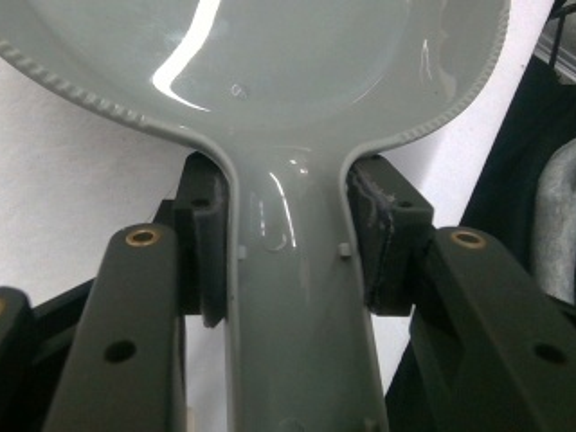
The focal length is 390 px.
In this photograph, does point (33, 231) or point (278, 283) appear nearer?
point (278, 283)

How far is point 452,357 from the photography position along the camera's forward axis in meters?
0.07

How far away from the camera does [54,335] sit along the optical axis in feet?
0.23

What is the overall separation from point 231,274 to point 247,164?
1.18 inches

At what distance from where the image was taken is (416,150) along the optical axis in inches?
7.08

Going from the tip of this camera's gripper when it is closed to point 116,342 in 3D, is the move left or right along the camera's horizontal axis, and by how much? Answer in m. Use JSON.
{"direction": "left", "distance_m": 0.020}

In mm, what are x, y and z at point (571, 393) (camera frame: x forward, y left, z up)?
(50, -34, -22)

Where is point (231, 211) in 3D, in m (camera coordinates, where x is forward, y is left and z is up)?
(0.089, 0.013, 0.001)

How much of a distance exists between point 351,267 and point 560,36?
1.01 m

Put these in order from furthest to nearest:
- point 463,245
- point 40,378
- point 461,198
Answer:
point 461,198 → point 463,245 → point 40,378

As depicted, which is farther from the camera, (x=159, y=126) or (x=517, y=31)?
(x=517, y=31)

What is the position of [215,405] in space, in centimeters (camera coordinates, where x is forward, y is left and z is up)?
(12.5, 2.4, -6.2)

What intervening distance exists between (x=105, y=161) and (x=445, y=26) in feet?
0.44

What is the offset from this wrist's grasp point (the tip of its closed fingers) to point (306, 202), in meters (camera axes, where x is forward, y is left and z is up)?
(-0.011, -0.008, -0.001)

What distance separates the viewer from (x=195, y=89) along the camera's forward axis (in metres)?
0.11

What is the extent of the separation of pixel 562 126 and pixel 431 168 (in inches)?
7.73

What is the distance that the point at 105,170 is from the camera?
13.8cm

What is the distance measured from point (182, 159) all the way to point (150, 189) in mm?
18

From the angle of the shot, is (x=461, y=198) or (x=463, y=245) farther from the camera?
(x=461, y=198)

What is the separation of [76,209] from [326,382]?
103 millimetres

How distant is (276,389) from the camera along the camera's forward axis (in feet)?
0.26

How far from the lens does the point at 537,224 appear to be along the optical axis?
24.2cm

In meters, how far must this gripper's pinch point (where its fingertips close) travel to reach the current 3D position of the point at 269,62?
0.05

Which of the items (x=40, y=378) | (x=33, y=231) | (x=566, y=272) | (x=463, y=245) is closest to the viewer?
(x=40, y=378)

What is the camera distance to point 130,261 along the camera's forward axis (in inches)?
2.70

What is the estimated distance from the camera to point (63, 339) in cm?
6.5

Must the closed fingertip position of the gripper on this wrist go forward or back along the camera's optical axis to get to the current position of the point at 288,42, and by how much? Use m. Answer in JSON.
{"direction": "forward", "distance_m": 0.024}
